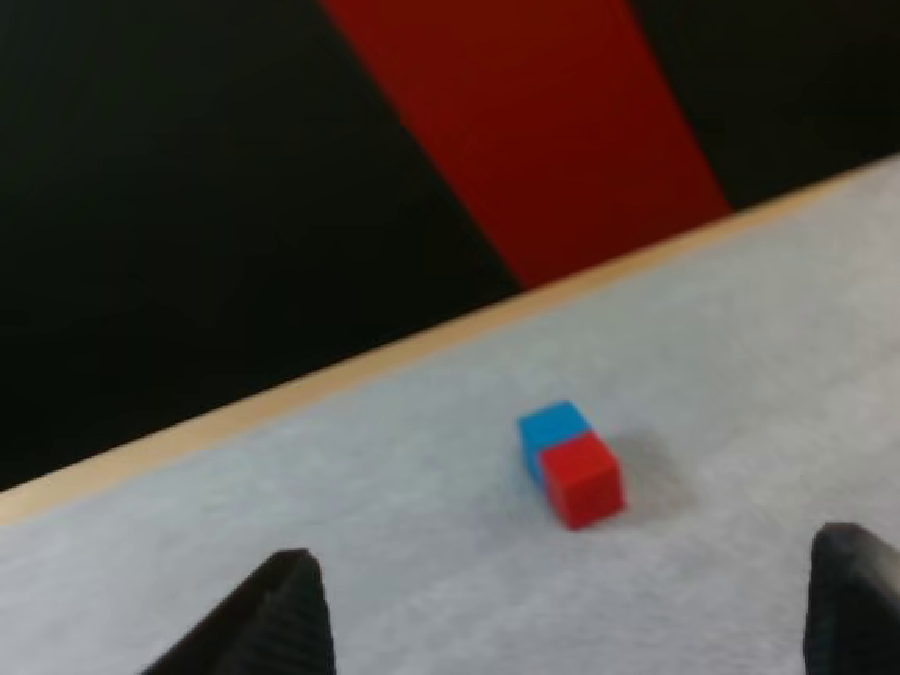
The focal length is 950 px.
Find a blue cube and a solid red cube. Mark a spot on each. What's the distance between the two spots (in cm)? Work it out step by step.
Blue cube: pixel (557, 424), depth ≈ 62.6 cm
Solid red cube: pixel (582, 472), depth ≈ 58.2 cm
Difference across the image ≈ 2.8 cm
Depth difference = 62.6 − 58.2 = 4.4 cm
Straight-line distance = √(difference across the image² + depth difference²) = √(2.8² + 4.4²) = 5.2 cm
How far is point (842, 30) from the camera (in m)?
1.230
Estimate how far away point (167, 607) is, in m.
0.603
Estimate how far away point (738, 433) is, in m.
0.649
